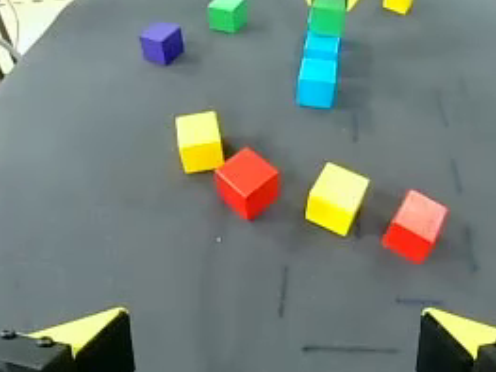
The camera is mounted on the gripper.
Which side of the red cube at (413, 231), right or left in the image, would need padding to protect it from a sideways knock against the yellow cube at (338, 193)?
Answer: left
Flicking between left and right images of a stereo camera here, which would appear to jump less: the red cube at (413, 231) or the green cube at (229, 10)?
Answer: the green cube
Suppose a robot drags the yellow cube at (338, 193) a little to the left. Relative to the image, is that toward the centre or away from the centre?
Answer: toward the centre
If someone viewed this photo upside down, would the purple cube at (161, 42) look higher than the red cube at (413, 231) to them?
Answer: no
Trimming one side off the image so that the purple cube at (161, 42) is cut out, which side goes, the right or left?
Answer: left
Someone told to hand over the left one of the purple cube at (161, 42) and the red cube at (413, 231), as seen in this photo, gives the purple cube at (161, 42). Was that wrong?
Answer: no
